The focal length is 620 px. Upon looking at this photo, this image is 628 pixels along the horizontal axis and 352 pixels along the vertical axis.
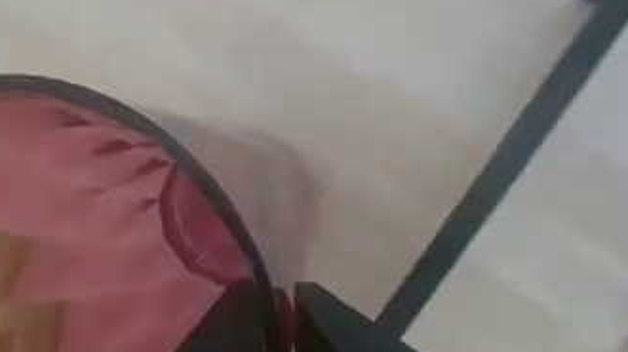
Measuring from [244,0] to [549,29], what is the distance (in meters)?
0.116

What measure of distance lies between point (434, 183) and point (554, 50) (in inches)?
2.51

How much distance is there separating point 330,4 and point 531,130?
9.2cm

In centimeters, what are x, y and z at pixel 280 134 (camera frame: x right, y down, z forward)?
(-1.4, -1.7, 25.7)

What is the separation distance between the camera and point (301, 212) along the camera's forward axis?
0.846ft

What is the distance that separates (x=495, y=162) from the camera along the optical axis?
21.7cm

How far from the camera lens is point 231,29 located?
257mm

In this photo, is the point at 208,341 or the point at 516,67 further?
the point at 516,67

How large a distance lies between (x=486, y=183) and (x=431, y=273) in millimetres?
36

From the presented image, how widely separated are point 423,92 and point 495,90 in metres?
0.026

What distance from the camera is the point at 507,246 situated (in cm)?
39.5

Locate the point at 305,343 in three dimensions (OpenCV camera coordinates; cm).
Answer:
(-0.2, 2.6, 9.6)

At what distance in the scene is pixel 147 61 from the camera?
0.261 meters

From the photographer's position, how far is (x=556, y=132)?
0.389m

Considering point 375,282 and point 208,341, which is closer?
point 208,341

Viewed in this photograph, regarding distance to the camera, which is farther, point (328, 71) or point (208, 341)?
point (328, 71)

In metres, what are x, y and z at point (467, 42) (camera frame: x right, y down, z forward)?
(0.056, -0.050, 0.249)

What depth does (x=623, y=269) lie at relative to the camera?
1.282 ft

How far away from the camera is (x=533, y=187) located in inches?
15.44

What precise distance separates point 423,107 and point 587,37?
0.200ft

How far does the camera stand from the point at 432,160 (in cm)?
25.1
